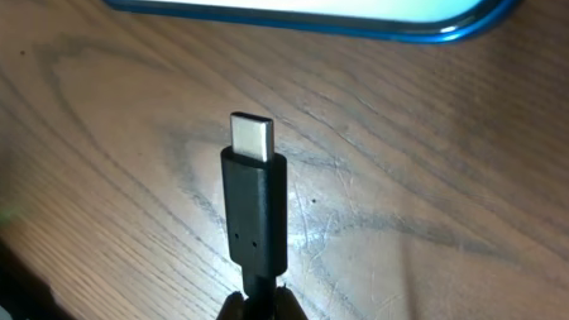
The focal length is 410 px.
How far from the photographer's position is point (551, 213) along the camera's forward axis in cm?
18.9

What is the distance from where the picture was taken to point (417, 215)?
8.11 inches

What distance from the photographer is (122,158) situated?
0.252m

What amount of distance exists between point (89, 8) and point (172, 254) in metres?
0.161

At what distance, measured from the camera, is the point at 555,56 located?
18.2 cm

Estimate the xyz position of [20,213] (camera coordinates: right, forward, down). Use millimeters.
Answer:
(-197, 287, 39)

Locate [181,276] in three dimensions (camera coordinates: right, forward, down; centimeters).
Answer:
(-6.5, 25.1, 7.3)

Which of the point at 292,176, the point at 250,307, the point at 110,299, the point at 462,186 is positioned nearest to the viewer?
the point at 250,307

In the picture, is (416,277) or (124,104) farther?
(124,104)

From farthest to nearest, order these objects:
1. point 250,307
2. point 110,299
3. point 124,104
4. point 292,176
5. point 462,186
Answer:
point 110,299 → point 124,104 → point 292,176 → point 462,186 → point 250,307

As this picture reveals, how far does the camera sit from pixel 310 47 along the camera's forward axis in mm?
210

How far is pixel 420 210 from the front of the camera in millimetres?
205

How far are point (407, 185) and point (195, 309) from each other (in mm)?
149

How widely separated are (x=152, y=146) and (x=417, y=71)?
6.01 inches

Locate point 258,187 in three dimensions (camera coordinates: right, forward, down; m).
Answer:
(-0.005, 0.079, 0.005)

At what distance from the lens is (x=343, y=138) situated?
21.1 cm

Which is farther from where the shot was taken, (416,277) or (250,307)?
(416,277)

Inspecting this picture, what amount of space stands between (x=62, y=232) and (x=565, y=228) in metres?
0.295

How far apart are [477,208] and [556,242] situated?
0.115ft

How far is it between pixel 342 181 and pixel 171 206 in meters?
0.105

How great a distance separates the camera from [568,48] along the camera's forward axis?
0.594 feet

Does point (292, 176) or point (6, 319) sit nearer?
point (292, 176)

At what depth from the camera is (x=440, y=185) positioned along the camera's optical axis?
0.660 ft
